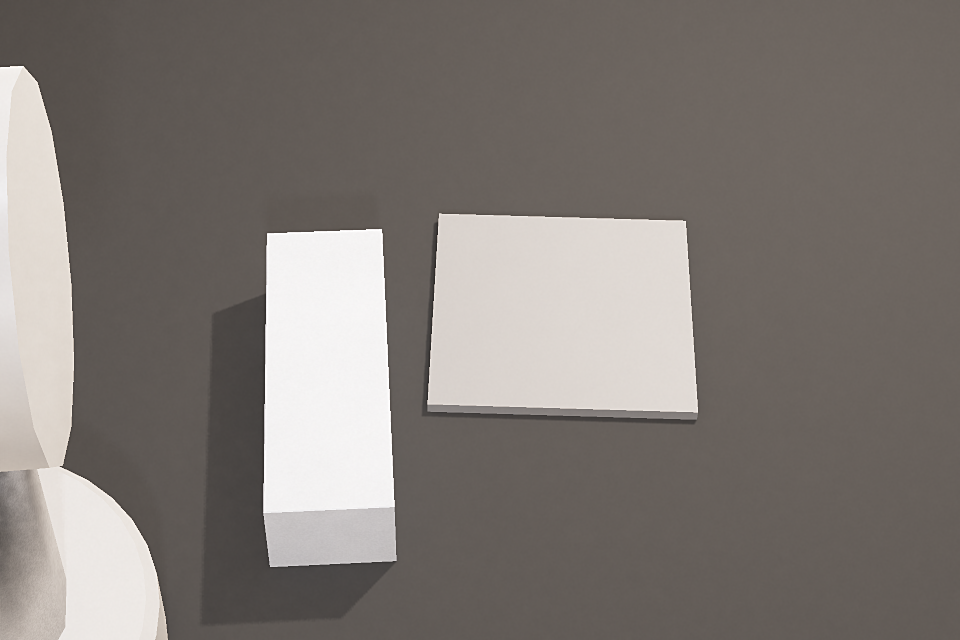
The block @ (327, 401) is how far from the camera?
26.7 in
Tell me the depth offset from the tile @ (562, 318) to pixel (225, 40).
4.7 in
For this image, is the camera closer to pixel (75, 611) or not, when compared with pixel (600, 318)? (Y/N)
Y
